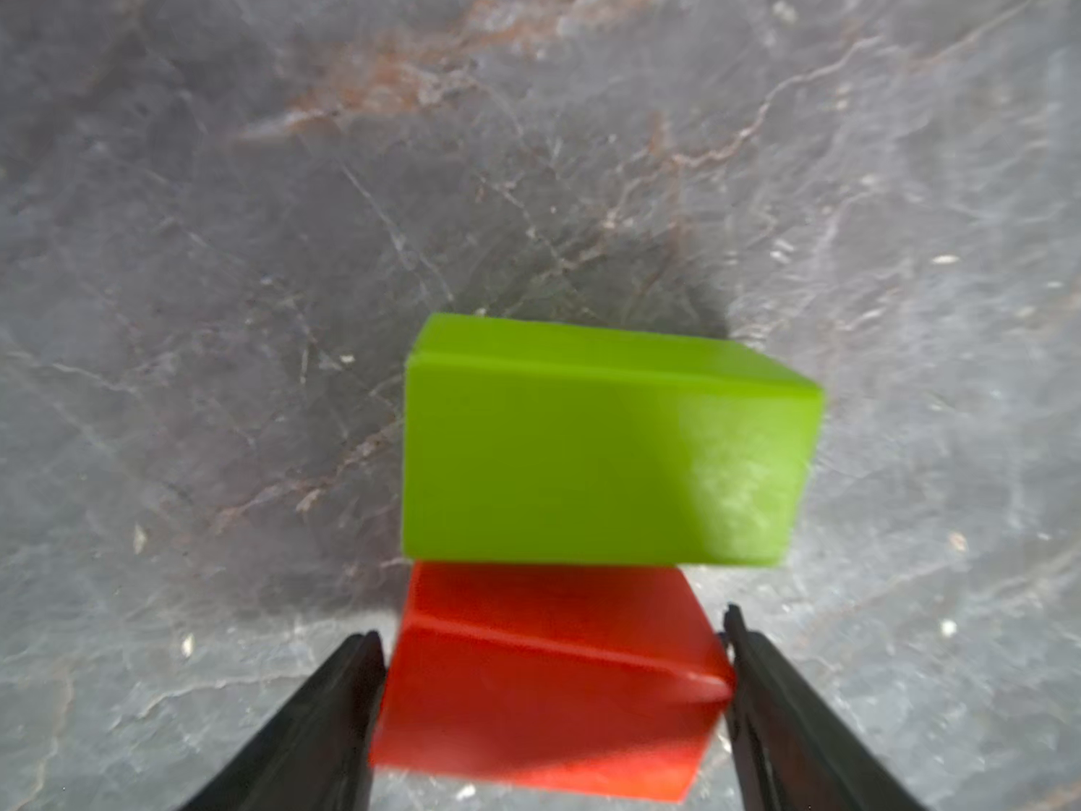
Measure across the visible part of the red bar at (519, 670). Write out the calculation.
True size: about 5.5 cm
Endpoints: (392, 658), (733, 692)
Size in the image = sqrt((733 - 392)^2 + (692 - 658)^2) = 343 px
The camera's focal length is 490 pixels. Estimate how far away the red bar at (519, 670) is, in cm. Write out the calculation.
Distance from the camera = focal length * true size / size in the image = 490 * 5.5 / 343 = 7.9 cm
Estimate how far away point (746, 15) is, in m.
0.082
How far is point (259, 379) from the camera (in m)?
0.089
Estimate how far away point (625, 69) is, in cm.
8.2
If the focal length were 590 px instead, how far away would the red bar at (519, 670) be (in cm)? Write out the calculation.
Distance from the camera = focal length * true size / size in the image = 590 * 5.5 / 343 = 9.5 cm
